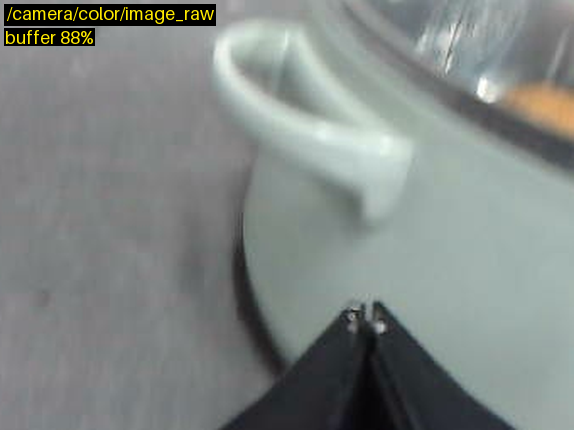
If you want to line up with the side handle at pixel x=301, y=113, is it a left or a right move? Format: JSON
{"answer": "left"}
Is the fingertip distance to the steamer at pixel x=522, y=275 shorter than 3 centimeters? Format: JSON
{"answer": false}
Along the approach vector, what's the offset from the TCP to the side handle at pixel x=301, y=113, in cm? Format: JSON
{"answer_cm": 9.0}
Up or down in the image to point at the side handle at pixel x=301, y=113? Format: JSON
{"answer": "up"}
